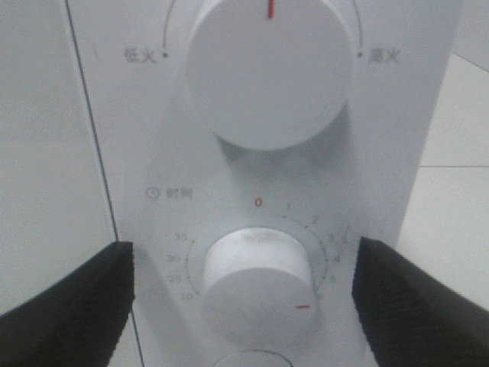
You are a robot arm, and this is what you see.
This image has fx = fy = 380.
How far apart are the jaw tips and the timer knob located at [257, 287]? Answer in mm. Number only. 9
